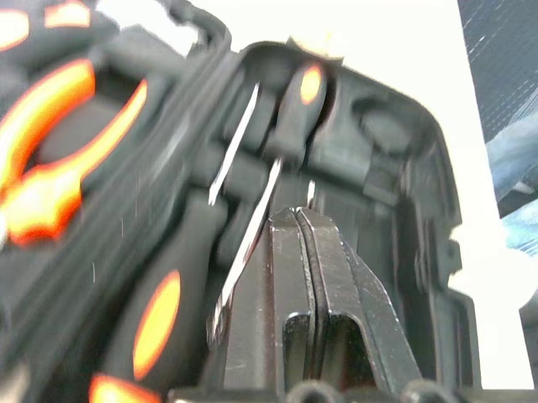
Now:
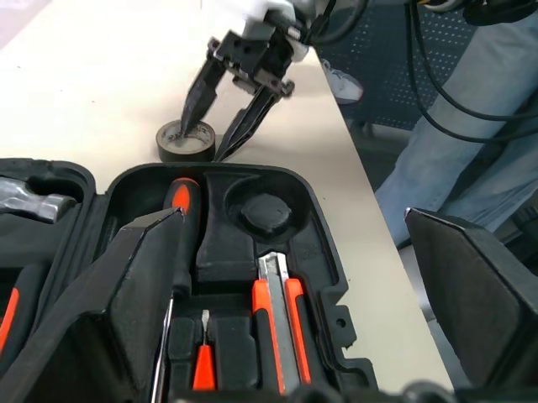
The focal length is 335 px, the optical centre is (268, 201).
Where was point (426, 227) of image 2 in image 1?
on the gripper
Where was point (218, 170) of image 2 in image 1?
[349, 76]
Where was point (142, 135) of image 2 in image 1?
[273, 26]
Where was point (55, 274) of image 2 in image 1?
[181, 96]
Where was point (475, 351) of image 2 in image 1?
on the gripper
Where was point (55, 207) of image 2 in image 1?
[189, 46]
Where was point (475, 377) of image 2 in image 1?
on the gripper
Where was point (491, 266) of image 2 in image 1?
on the gripper
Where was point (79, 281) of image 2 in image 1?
on the gripper
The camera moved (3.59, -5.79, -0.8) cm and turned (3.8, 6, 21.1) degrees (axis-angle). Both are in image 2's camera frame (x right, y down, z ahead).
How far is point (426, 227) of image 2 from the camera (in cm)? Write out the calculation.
In image 1: it moves with the camera, so can't triangulate
Depth by eye ≈ 9.1 cm
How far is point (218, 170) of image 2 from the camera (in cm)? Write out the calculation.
In image 1: (349, 76)
Lens distortion: small
Without the rotation = (349, 76) rotated by (-3.8, -6, -21.1) degrees = (268, 88)
Disparity in y = 88 - 170 = -82 px
Pixels from centre = 88 - 201 = -113 px
Depth = (focal length * move down - pixels from centre * move ahead) / disparity = (335 * (-5.79) - (-113) * (-0.8)) / (-82) = (-1939.65 - 90.4) / (-82) = -2030.05 / (-82) = 24.8 cm
